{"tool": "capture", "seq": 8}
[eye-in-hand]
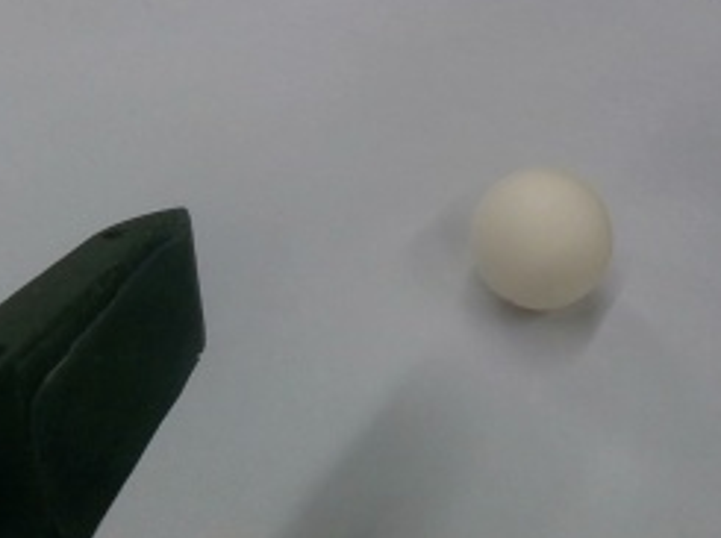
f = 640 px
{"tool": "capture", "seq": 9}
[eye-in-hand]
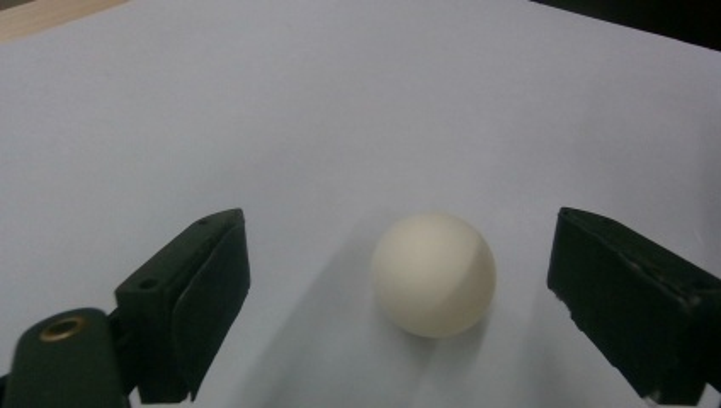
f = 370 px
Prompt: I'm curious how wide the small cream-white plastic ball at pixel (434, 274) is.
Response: I'd say 39 millimeters.

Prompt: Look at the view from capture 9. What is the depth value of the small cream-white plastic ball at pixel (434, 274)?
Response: Estimated at 105 millimeters.

